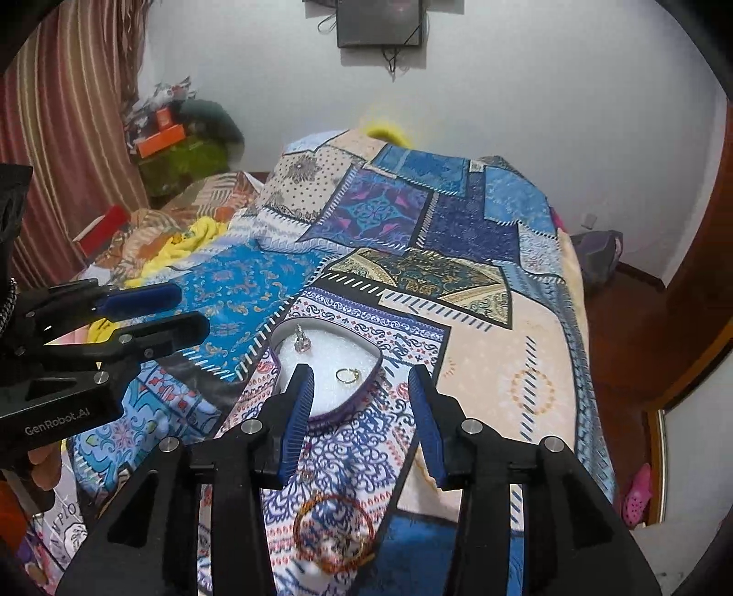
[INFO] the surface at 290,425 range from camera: 3.2 inches
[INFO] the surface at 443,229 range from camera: 21.2 inches
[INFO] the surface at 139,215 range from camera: 32.8 inches
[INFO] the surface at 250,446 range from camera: 2.7 inches
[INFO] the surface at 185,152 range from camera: 47.6 inches
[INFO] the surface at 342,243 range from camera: 18.6 inches
